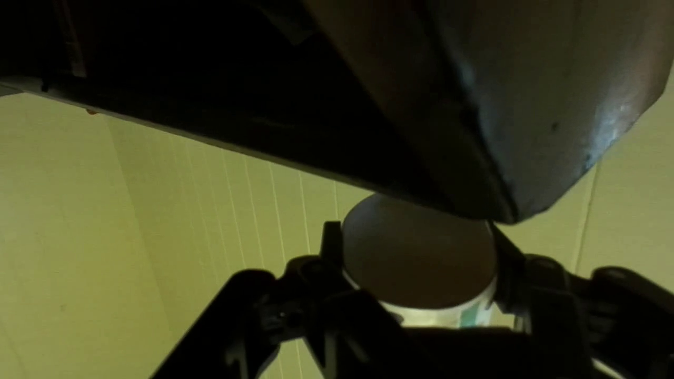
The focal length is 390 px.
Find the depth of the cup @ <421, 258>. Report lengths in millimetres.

About 139 millimetres.

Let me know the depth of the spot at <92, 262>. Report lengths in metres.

About 1.295 metres.

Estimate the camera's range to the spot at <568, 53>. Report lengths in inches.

About 3.4 inches.

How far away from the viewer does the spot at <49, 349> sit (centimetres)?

About 126.9 centimetres.

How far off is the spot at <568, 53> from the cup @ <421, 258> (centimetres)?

About 7.9 centimetres.

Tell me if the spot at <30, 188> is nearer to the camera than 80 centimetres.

Nope.

